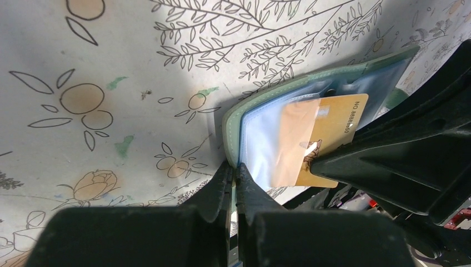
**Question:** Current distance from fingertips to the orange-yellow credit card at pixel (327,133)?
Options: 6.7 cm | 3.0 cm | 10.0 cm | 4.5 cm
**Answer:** 6.7 cm

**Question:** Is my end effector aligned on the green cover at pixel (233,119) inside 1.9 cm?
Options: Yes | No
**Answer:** No

